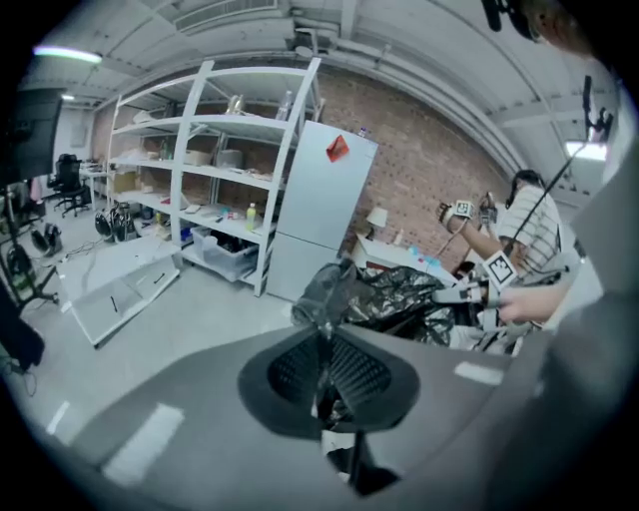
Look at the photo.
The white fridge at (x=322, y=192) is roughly 51.8 centimeters across.
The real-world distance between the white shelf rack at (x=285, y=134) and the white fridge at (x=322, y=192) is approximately 47.4 centimeters.
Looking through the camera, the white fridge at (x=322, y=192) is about 103.4 centimeters away.
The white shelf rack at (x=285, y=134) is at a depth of 82.6 centimeters.
